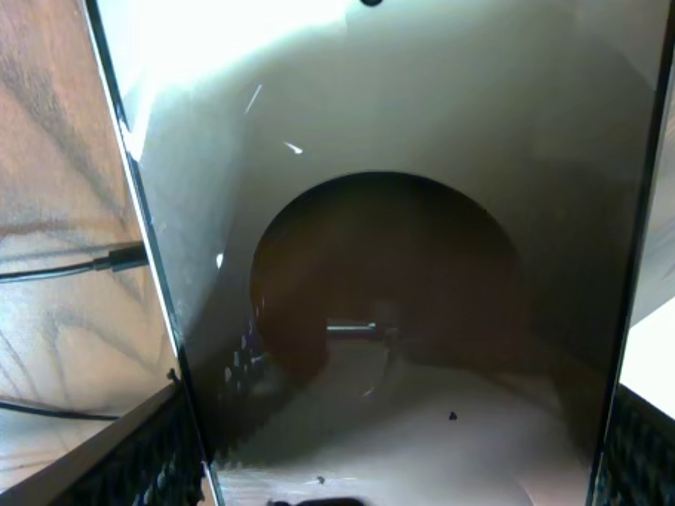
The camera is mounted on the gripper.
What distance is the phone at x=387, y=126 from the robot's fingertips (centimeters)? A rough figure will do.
6

